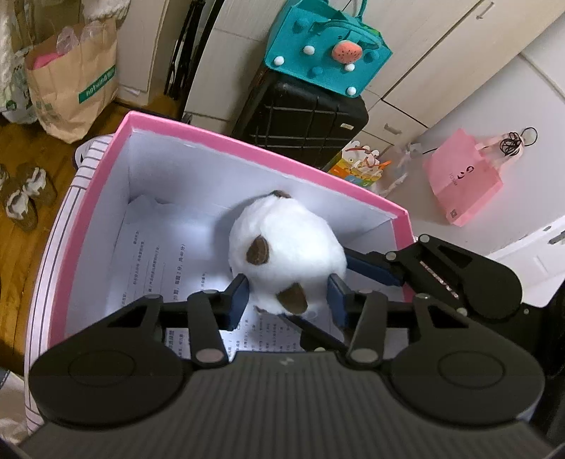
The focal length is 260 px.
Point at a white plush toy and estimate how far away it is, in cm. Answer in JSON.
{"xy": [287, 250], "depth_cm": 13.9}
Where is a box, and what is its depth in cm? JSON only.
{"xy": [207, 172], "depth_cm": 15.7}
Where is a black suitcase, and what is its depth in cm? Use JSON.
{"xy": [303, 121], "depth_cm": 71.3}
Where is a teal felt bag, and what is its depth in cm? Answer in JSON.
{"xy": [316, 43], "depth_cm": 52.7}
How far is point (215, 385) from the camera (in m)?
0.045
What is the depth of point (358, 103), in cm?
73.2
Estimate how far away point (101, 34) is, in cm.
47.4
